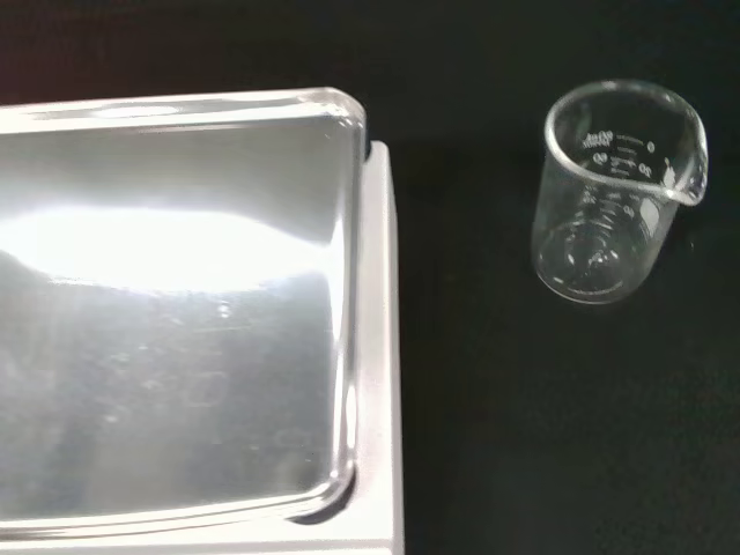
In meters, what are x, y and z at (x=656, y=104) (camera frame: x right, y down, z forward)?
(0.101, -0.063, 0.255)

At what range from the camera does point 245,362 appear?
20.7cm

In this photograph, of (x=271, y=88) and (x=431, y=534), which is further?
(x=271, y=88)

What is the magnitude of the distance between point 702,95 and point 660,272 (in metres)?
0.114

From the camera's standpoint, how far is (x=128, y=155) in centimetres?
25.8

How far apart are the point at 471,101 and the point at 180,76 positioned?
162 mm

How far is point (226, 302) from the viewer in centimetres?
22.0

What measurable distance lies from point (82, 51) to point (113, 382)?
0.282 m

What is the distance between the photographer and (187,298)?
8.73 inches

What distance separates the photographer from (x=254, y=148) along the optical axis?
0.255m

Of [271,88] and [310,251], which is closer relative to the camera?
[310,251]

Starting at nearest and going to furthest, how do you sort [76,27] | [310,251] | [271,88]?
1. [310,251]
2. [271,88]
3. [76,27]

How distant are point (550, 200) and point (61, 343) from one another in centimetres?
17.2

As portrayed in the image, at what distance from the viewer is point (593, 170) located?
29.3 cm

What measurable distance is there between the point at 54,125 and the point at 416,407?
0.174 m

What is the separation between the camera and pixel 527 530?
0.244 m

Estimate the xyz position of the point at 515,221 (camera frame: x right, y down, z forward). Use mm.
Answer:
(64, -26, 320)

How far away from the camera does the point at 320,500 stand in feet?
0.596

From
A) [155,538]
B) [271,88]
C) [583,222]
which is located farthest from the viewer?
[271,88]

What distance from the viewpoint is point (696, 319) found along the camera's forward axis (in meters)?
0.284

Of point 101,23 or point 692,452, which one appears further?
point 101,23

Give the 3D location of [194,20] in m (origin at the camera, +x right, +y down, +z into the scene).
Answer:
(-0.106, -0.155, 0.426)
